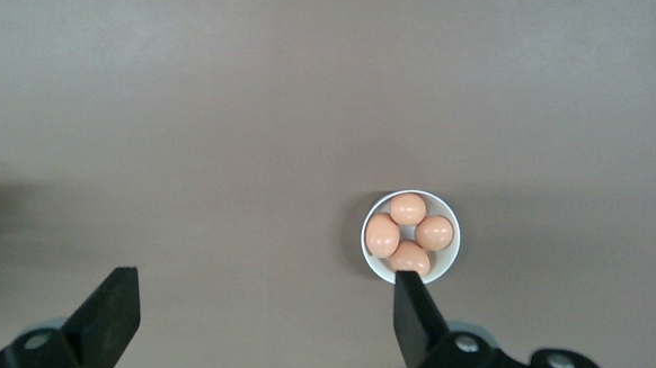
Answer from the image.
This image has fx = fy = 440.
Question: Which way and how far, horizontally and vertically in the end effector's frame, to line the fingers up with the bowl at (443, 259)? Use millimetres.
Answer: It's 189mm right and 150mm down in the gripper's frame.

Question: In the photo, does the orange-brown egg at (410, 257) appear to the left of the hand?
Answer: No

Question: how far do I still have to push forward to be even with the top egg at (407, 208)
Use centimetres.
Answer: Close to 34.6cm.

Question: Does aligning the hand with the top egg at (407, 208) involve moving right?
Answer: Yes

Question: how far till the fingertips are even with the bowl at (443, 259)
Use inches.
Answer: Estimated 13.6in.

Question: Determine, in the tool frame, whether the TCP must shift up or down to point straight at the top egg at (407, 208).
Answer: The gripper should go down.

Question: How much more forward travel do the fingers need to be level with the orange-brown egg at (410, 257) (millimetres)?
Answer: 335mm in the pointing direction.

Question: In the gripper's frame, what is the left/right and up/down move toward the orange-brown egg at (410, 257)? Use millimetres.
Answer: You'd move 146mm right and 141mm down.

